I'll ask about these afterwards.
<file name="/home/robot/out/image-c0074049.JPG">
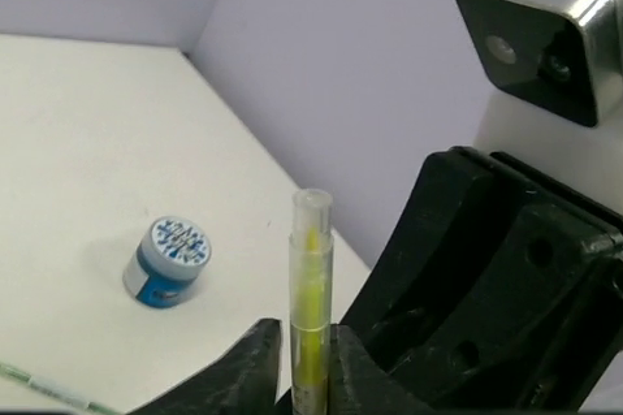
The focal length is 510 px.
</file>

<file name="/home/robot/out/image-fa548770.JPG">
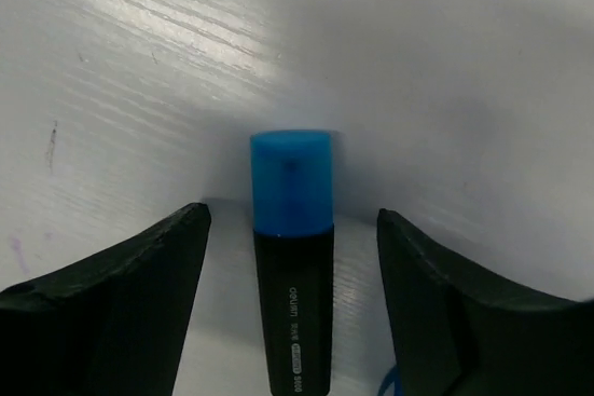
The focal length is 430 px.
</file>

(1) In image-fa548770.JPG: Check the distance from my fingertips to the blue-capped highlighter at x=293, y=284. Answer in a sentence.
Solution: The gap between the jaw tips and the blue-capped highlighter at x=293, y=284 is about 2 cm.
